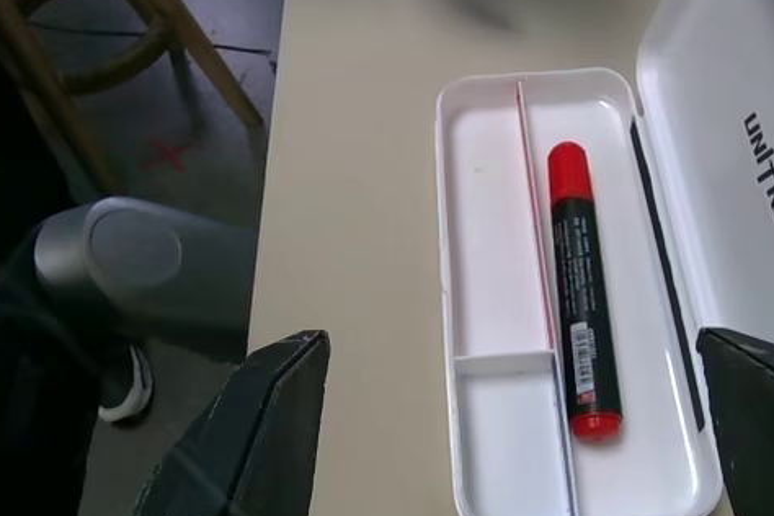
- Camera distance of the marker? In inches, please.
- 9.1 in
- The open case is how far from the camera? In inches, please.
- 9.6 in
- What gripper opening do I need for the marker? In inches, please.
- 0.7 in
